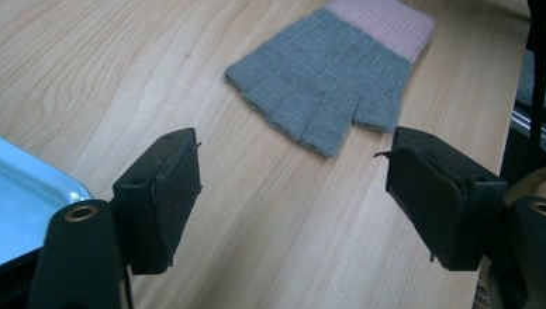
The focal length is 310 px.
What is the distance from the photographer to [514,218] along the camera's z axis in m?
0.07

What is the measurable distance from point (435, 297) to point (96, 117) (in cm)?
22.6

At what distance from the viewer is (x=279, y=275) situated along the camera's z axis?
164 millimetres

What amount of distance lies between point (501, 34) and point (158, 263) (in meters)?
0.35

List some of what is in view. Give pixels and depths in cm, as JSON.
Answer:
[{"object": "basket", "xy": [18, 191], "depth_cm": 15.7}]

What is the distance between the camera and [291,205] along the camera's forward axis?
0.18m

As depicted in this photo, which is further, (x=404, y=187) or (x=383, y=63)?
(x=383, y=63)

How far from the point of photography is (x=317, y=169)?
0.19 m

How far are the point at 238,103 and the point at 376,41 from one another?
0.425 feet

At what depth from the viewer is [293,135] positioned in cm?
19.8

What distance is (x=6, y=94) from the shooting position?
0.588ft

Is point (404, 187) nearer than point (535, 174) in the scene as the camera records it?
Yes

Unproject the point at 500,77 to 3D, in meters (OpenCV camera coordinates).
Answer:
(0.195, -0.066, 0.259)

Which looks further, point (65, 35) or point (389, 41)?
point (389, 41)

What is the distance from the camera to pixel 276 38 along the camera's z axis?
0.759ft

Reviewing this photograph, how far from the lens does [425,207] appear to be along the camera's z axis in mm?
86

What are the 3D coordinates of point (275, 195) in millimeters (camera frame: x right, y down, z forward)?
(1, 25, 182)

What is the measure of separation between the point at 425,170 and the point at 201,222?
12.2 cm
